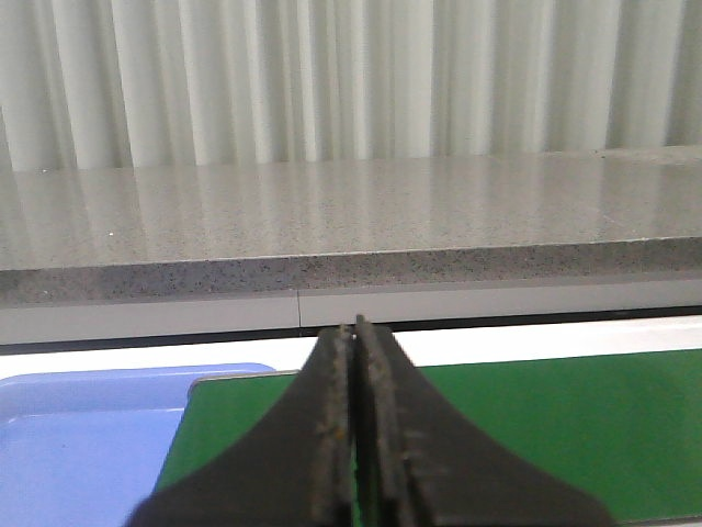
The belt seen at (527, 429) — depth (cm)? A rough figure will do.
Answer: about 32 centimetres
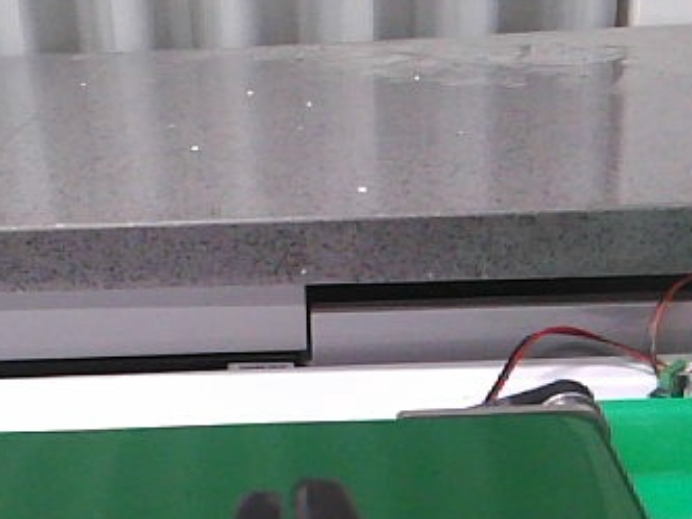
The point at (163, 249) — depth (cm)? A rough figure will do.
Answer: about 56 centimetres
